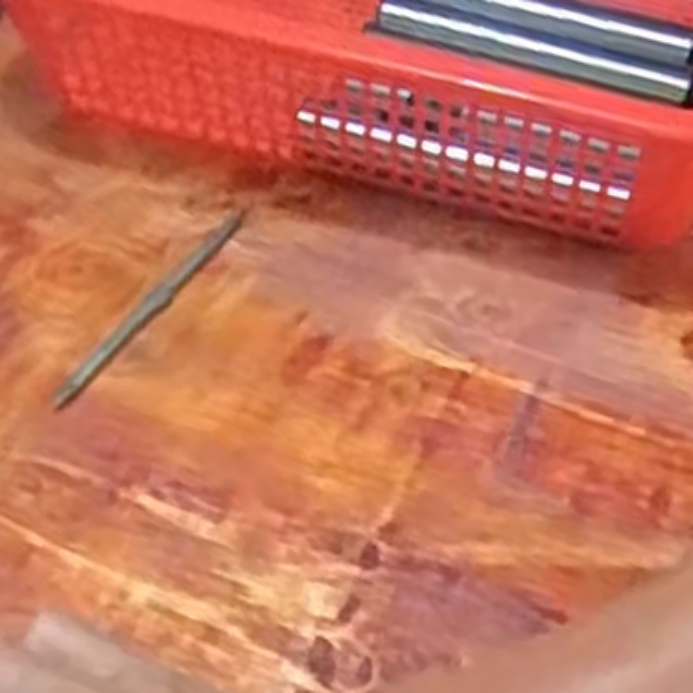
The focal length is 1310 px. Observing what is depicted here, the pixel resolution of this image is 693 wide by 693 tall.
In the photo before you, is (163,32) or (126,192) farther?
(126,192)

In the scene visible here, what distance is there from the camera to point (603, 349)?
49.5 centimetres

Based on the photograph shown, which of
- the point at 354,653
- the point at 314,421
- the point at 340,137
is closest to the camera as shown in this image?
the point at 354,653

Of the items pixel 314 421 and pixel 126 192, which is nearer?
pixel 314 421

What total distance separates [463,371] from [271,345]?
0.072 meters

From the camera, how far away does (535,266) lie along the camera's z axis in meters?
0.519

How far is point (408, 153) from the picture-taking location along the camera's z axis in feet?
1.711

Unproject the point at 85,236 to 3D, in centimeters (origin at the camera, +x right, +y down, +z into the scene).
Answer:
(-10.2, -4.3, 52.3)

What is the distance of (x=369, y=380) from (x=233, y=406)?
0.165 feet

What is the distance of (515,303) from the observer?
50.9cm

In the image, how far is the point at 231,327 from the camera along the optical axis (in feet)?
1.631

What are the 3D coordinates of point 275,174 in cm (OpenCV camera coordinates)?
(-2.9, -7.2, 54.9)

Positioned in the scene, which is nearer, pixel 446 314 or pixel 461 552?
pixel 461 552

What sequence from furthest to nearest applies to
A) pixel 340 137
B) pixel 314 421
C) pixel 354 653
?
pixel 340 137 > pixel 314 421 > pixel 354 653

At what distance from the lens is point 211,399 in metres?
0.474

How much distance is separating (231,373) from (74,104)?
15.1 cm

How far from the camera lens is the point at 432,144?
52.0 centimetres

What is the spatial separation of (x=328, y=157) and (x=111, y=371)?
0.127m

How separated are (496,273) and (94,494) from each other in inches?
7.05

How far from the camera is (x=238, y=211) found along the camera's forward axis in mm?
534

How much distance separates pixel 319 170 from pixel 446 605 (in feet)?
0.660

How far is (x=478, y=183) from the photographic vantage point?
519mm

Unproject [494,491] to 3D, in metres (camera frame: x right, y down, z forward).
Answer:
(0.051, 0.050, 0.449)
